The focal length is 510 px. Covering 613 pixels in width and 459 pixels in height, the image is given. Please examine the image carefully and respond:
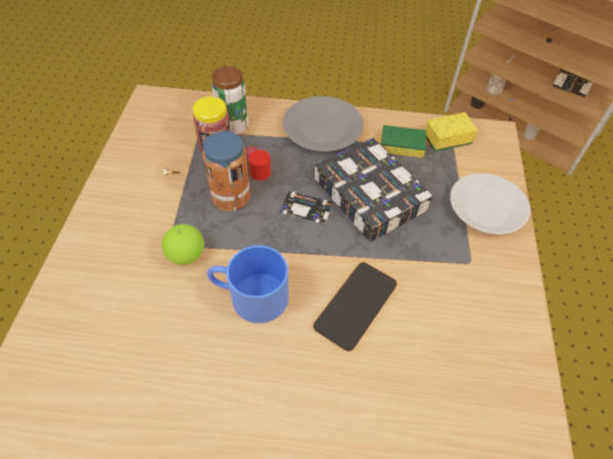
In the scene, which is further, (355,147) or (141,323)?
(355,147)

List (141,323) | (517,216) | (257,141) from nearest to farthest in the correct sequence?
(141,323) → (517,216) → (257,141)

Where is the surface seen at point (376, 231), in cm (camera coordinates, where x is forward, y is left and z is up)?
(86.6, -12.0, -0.3)

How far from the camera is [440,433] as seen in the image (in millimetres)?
698

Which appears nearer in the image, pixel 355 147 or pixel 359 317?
pixel 359 317

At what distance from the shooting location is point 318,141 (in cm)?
102.7

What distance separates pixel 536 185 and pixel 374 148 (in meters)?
1.36

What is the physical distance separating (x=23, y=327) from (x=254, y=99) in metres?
0.63

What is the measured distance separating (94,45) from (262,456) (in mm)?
2476

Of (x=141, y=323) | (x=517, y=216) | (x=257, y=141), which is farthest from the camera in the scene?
(x=257, y=141)

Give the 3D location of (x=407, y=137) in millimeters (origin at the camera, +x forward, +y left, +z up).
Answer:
(1008, -200, 183)

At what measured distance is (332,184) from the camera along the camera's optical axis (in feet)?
2.98

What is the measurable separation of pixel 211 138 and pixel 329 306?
334 millimetres

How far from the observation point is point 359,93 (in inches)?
93.78

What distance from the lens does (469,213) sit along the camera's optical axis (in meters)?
0.92

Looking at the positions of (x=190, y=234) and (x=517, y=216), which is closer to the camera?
(x=190, y=234)

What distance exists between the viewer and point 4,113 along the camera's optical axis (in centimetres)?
225.9

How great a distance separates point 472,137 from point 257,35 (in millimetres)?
1924

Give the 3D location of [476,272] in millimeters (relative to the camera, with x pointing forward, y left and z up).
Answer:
(853, -286, -73)

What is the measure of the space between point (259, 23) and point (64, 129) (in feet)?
3.79

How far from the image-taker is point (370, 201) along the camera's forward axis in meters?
0.88

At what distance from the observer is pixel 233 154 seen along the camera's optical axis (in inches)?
32.11

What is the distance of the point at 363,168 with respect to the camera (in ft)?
3.06
